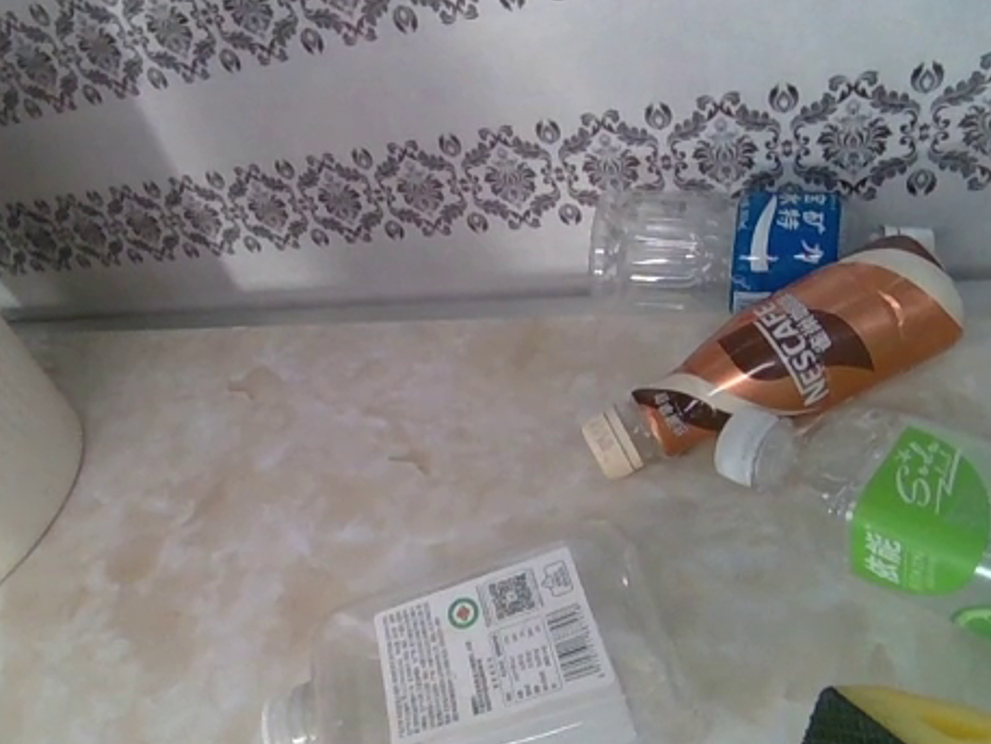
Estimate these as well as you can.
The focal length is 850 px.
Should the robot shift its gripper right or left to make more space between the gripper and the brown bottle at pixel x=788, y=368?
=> left
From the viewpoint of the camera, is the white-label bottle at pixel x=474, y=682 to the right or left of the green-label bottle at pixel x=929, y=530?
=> left
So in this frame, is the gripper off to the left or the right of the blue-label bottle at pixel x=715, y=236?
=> left
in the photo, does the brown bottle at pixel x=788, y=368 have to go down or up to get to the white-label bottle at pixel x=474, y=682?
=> down
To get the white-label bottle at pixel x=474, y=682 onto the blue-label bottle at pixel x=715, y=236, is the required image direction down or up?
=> up
